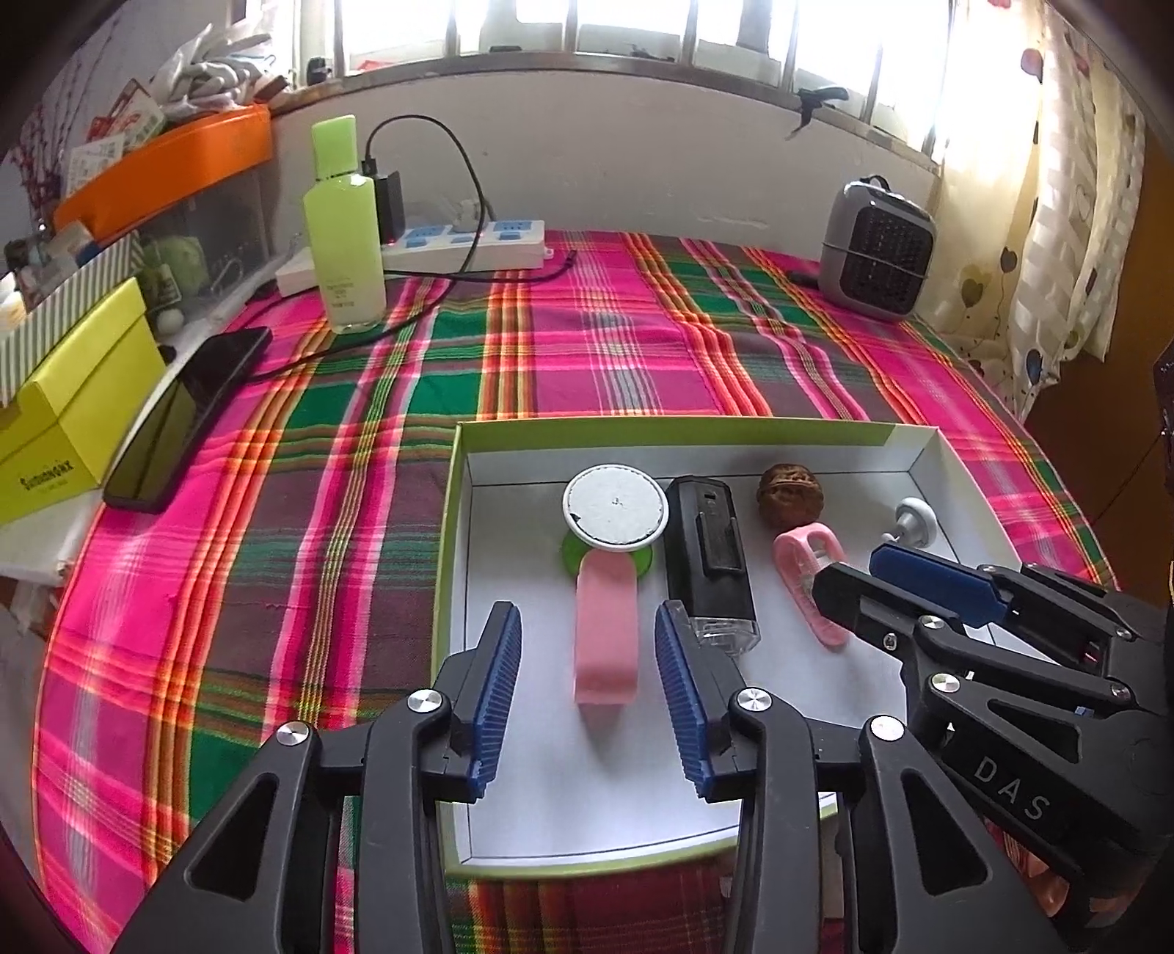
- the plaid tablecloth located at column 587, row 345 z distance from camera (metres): 0.27
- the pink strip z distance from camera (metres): 0.12
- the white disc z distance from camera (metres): 0.14
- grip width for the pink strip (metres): 0.02
